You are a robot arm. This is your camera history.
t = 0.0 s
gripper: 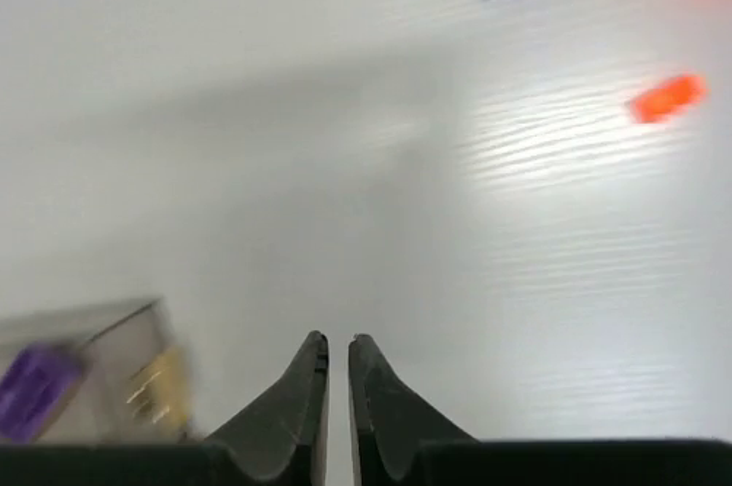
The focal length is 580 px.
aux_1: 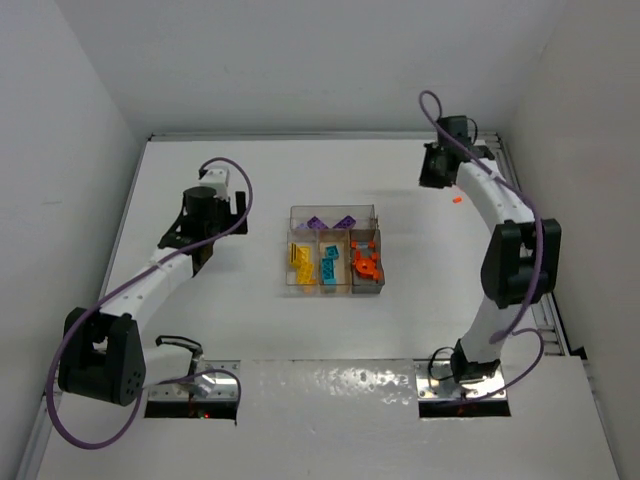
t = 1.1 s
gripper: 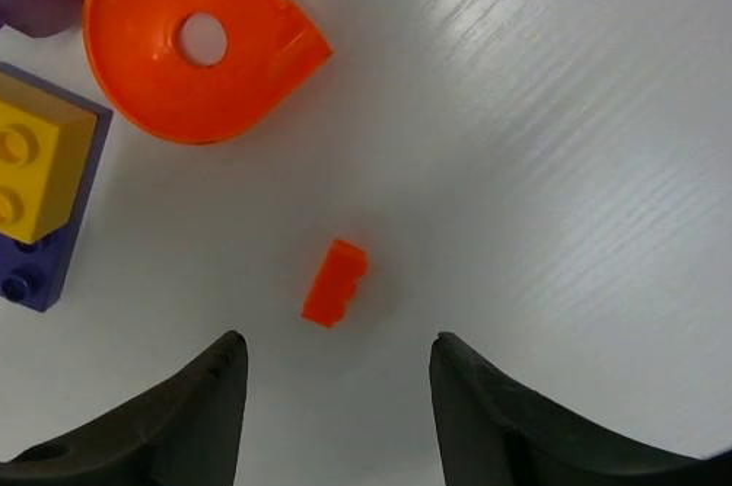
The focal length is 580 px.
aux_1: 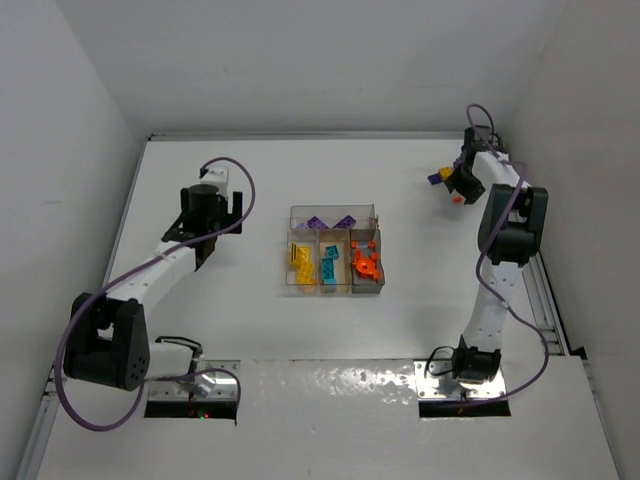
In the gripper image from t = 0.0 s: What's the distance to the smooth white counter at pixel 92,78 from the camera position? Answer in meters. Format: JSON {"estimate_m": 0.281}
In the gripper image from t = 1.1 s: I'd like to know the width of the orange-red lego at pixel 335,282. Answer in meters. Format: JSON {"estimate_m": 0.013}
